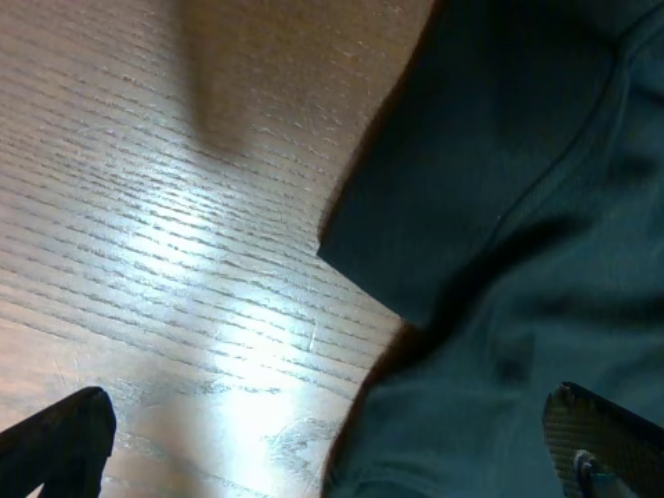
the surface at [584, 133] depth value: 0.171m.
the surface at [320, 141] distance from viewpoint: 0.162m.
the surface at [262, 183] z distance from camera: 0.166m.
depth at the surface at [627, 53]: 0.162m.
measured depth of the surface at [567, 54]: 0.159m.
